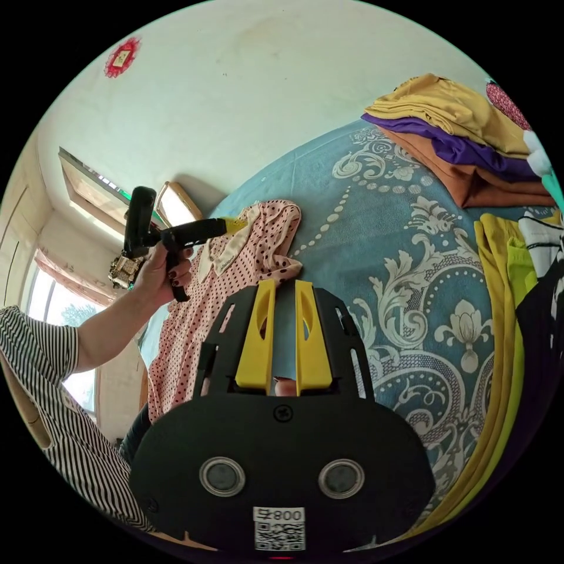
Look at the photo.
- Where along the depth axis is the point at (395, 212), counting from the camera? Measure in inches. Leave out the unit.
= 6.7
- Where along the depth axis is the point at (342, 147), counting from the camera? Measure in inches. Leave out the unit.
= 12.2
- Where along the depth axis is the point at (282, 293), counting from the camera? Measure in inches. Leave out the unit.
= 9.5
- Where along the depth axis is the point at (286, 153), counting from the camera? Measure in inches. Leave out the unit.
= 21.3
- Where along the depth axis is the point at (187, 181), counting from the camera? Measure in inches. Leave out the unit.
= 27.9
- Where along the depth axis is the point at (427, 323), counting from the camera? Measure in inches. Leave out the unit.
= 4.3
